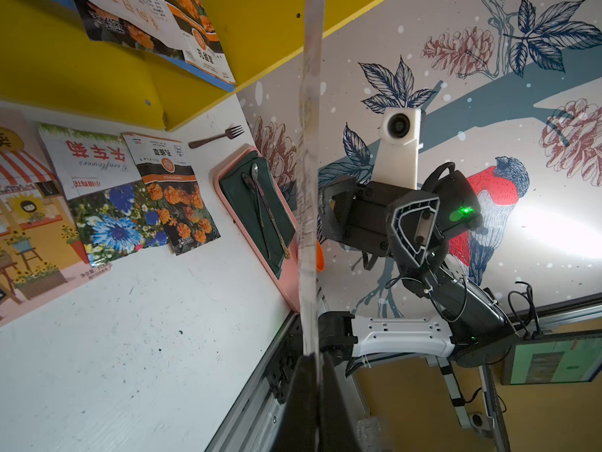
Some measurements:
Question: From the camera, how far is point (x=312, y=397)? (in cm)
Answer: From the viewpoint of this photo, point (x=312, y=397) is 7.3 centimetres away.

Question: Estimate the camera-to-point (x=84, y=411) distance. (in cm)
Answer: In camera coordinates, point (x=84, y=411) has a depth of 23.9 centimetres.

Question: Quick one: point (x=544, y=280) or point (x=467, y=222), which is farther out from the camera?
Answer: Of point (x=467, y=222) and point (x=544, y=280), the more remote from the camera is point (x=544, y=280).

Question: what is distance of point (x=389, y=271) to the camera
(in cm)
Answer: The range from the camera to point (x=389, y=271) is 79.3 centimetres.

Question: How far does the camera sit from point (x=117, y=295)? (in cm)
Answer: The camera sees point (x=117, y=295) at a depth of 29.1 centimetres.

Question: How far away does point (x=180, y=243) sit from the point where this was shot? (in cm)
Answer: Point (x=180, y=243) sits 38.0 centimetres from the camera.

